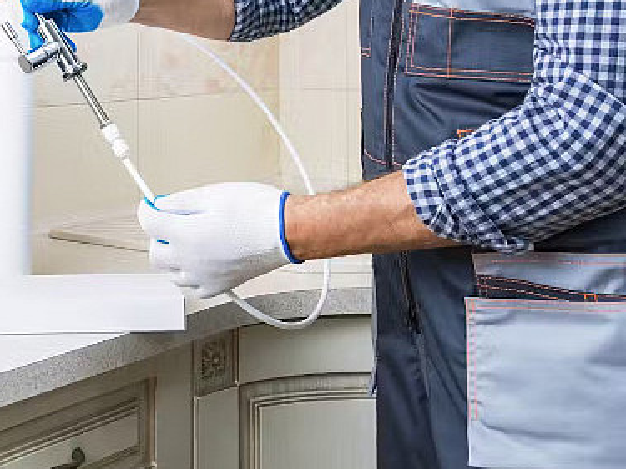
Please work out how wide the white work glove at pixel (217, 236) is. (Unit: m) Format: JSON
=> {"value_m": 0.10}
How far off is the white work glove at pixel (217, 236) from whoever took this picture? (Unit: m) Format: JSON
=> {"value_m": 1.68}
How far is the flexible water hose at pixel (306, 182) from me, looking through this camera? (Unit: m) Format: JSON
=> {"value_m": 1.90}
